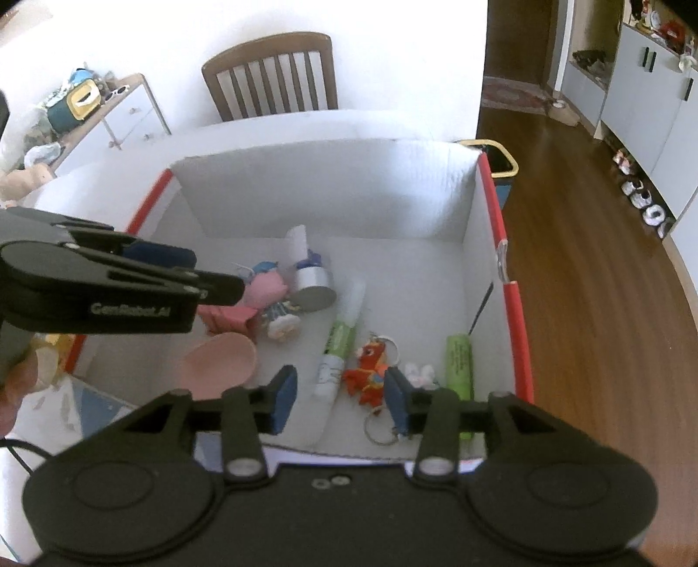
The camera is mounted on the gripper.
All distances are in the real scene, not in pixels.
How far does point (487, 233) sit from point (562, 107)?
95.0 in
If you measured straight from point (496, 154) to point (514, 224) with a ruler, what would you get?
12.4 in
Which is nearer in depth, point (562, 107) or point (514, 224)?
Point (514, 224)
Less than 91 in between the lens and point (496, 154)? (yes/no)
Yes
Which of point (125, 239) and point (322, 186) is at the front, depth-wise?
Point (125, 239)
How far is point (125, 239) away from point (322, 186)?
6.5 in
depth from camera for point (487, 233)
7.7 in
